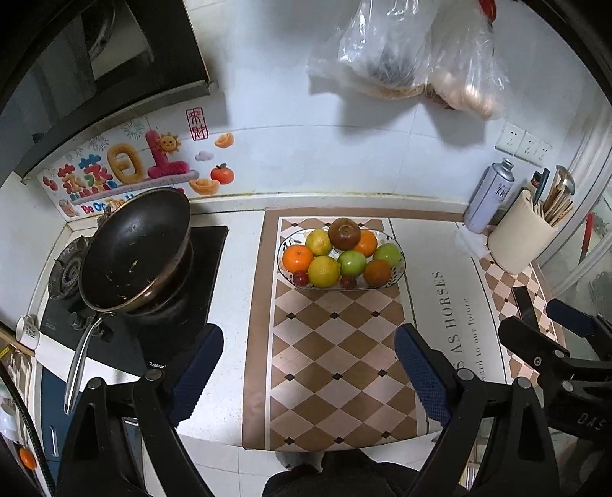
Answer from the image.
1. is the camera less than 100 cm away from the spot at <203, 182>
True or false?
true
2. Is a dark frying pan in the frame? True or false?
true
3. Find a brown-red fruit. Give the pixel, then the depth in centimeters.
<343, 233>, 44.1 cm
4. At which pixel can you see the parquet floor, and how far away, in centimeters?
not visible
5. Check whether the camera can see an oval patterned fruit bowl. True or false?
true
